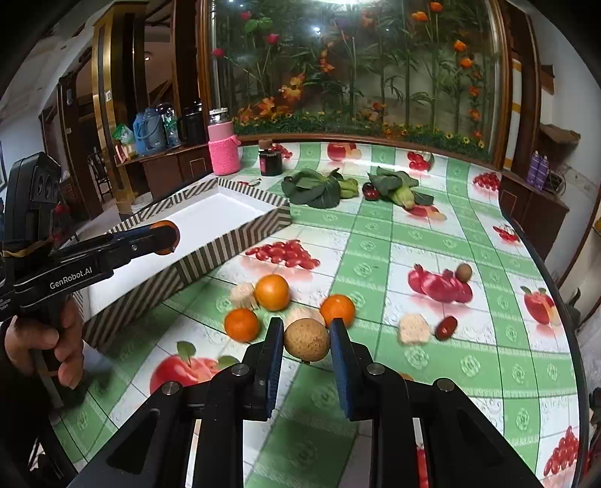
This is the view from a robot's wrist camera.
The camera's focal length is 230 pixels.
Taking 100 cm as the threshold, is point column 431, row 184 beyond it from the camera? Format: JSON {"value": false}
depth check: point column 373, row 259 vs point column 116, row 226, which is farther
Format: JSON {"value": "point column 116, row 226"}
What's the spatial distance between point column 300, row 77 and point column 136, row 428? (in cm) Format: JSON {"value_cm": 144.1}
